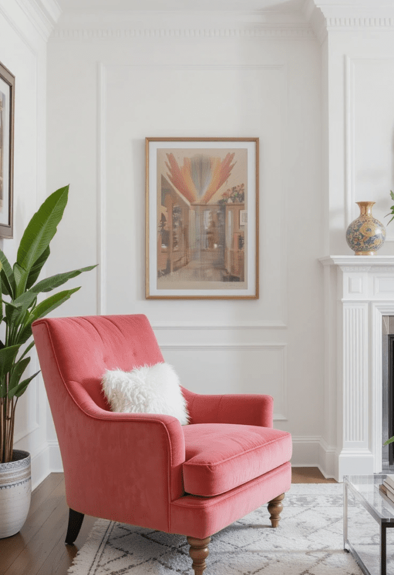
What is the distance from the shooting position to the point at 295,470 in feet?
11.9

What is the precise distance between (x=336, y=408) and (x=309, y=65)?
220cm

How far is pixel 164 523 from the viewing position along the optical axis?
215 centimetres

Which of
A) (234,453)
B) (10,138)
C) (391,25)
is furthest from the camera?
(391,25)

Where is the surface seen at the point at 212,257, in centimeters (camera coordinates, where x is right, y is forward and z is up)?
(10, 377, 19)

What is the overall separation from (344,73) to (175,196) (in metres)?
1.30

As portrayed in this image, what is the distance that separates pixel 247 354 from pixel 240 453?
1.54 m

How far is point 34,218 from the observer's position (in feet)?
8.87

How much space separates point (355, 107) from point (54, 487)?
9.57ft

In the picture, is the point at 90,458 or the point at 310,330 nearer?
the point at 90,458

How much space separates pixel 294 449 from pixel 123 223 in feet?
5.99

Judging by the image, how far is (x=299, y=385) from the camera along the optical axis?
376 centimetres

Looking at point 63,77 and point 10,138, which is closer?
point 10,138

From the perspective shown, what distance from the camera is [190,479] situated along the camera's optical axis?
2.10 meters

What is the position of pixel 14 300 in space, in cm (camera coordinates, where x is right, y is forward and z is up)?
(-79, 254, -5)

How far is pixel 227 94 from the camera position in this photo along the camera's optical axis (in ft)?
12.5

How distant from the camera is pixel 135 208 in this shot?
12.4 feet

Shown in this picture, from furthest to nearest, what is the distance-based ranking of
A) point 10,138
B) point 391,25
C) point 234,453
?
point 391,25 → point 10,138 → point 234,453

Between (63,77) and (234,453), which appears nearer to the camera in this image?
(234,453)

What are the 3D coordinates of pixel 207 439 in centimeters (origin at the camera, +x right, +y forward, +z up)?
(4, 233, -61)

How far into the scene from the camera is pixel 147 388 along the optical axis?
2.48 m

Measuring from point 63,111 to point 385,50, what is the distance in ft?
6.78

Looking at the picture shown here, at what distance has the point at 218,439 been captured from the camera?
2320mm
